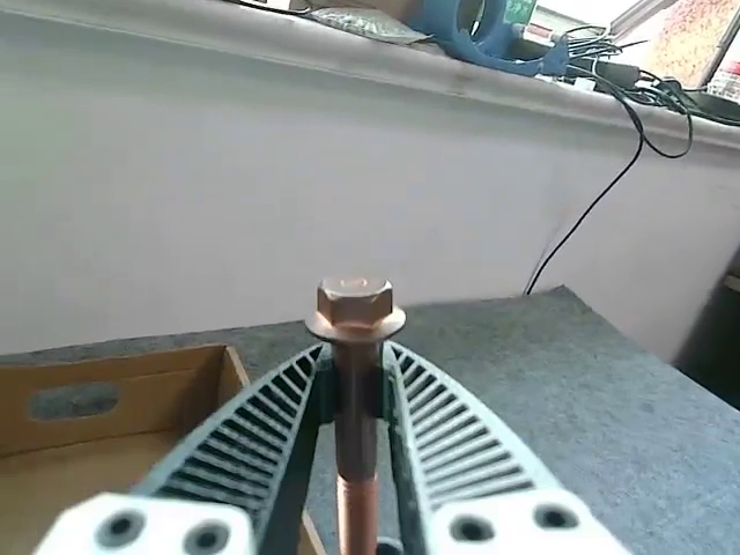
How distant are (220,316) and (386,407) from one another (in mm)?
381

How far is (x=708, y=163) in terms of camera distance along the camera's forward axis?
73.9cm

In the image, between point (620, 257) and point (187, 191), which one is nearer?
point (187, 191)

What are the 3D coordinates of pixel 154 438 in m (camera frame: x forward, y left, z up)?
(0.331, 0.130, -0.105)

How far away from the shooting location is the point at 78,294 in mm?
395

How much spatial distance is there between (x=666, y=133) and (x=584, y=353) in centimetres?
28.1

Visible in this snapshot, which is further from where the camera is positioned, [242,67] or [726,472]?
[726,472]

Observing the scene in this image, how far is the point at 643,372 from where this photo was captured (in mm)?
585

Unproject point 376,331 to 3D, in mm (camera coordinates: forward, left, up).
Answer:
(109, -3, -12)

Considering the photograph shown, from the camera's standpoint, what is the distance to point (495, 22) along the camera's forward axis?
18.26 inches

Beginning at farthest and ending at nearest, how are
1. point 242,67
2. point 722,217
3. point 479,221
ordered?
point 722,217
point 479,221
point 242,67

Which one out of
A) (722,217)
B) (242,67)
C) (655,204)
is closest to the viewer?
(242,67)

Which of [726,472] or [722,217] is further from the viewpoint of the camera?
[722,217]

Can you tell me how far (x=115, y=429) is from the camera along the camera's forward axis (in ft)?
1.071

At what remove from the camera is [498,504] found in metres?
0.075

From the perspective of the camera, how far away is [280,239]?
0.458 meters

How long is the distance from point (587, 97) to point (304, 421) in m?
0.524

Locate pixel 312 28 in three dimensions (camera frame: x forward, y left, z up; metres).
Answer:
(0.340, 0.031, 0.157)

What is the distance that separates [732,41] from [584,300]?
43.5 cm

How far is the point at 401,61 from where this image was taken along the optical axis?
0.384m

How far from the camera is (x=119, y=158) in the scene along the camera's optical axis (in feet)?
1.173

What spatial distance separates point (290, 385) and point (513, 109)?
18.77 inches

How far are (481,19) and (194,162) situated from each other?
284 millimetres
